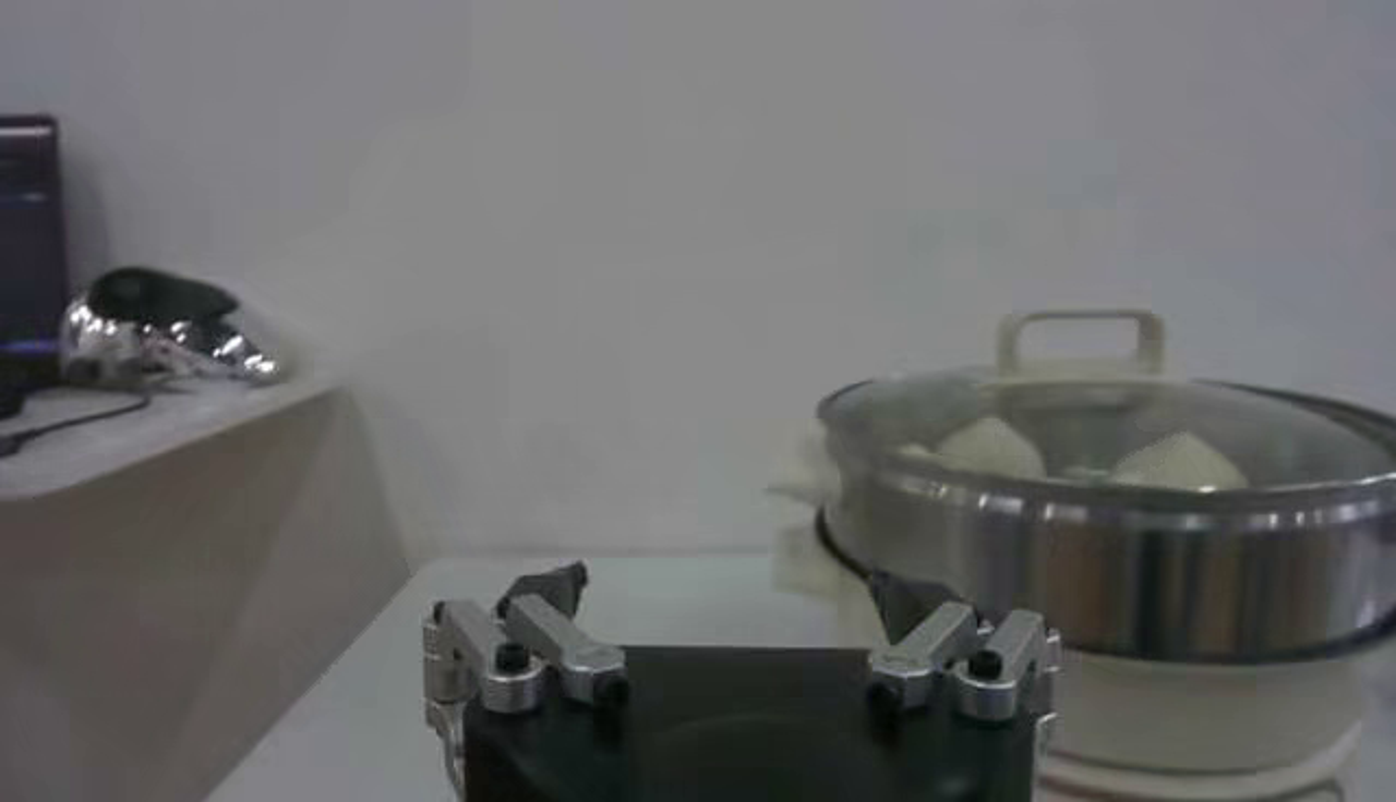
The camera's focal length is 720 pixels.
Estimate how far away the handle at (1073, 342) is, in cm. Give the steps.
Real span ≈ 16.4 cm
Opposite edges: (997, 343), (1163, 341)
Span in pixels = √((1163 − 997)² + (343 − 341)²) = 166 px
Distance from the camera = focal length × real span / span in pixels = 720 × 16.4 / 166 = 71.1 cm
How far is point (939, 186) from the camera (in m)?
0.695
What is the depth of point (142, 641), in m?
0.812
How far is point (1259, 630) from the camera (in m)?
0.270
